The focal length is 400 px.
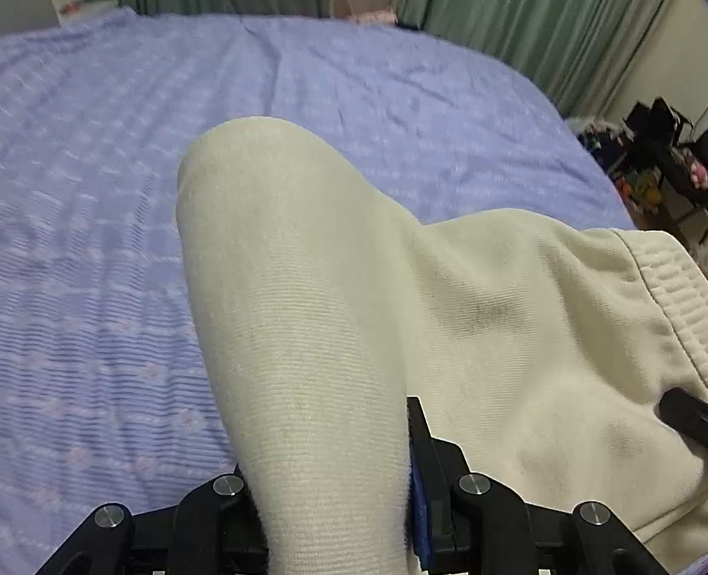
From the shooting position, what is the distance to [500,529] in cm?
5.9

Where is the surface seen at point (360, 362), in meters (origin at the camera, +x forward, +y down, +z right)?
(0.092, 0.017, 0.001)

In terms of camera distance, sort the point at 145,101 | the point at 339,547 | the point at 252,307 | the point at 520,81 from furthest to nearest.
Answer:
the point at 520,81, the point at 145,101, the point at 252,307, the point at 339,547

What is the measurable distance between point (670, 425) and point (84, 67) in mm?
1214

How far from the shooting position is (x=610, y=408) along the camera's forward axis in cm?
15.1

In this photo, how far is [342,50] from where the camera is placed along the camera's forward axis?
97.4 centimetres

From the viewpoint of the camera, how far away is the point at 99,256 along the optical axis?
0.449 m

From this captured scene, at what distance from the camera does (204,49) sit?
2.855ft

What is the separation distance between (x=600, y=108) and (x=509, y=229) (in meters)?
2.793

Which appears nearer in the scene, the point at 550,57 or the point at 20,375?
the point at 20,375

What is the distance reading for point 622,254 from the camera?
17.8 cm

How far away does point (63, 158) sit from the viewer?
0.531 metres

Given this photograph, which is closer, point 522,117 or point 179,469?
point 179,469

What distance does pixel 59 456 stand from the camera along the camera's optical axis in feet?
1.006

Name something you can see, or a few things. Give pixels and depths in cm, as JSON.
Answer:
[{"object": "bed", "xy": [28, 255], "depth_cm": 42.4}]

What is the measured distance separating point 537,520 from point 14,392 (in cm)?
50.4

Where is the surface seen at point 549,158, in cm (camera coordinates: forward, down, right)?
(84.9, -31.1, 46.2)

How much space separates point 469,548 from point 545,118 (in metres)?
1.281
